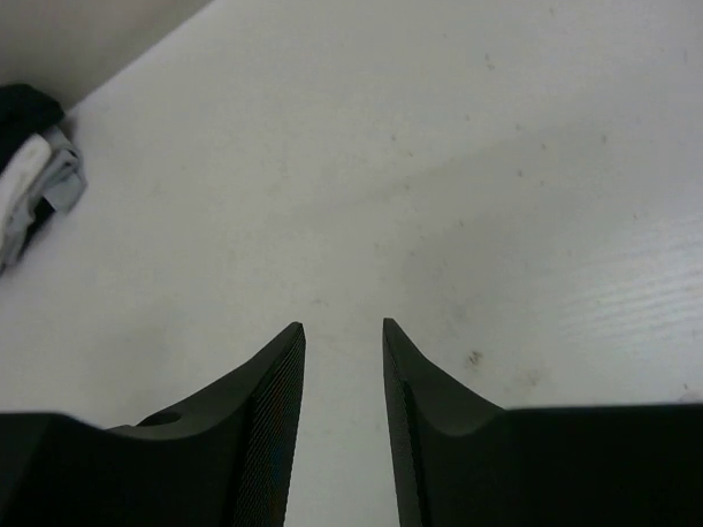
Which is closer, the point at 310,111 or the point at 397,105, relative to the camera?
the point at 397,105

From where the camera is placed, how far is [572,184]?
24.2cm

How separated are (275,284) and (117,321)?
202 millimetres

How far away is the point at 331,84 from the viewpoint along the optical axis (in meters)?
0.36

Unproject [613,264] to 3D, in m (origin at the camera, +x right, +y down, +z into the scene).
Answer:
(0.130, 0.000, 0.221)

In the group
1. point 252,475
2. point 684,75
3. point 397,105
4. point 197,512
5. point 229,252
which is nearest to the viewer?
point 197,512

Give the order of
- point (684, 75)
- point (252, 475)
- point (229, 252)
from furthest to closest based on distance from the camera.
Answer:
point (229, 252)
point (684, 75)
point (252, 475)

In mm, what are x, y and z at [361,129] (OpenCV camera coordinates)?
(8, -98, 333)

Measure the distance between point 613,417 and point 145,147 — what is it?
0.54m

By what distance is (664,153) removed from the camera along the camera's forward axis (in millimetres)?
222

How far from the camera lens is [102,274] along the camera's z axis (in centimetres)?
47.7

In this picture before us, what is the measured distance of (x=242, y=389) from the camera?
9.1cm

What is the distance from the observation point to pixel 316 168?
1.141ft

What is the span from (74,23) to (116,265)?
1.090 ft

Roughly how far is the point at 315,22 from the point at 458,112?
181mm

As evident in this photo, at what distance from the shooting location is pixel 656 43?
9.34 inches

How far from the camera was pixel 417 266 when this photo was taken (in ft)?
0.92

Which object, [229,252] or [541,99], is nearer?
[541,99]

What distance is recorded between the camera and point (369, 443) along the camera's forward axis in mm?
266

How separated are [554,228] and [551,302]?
0.132ft

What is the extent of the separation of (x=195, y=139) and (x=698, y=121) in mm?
401

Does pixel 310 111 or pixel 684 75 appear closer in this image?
pixel 684 75

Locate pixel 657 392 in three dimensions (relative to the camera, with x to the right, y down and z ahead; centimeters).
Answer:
(13.8, 5.8, 19.8)
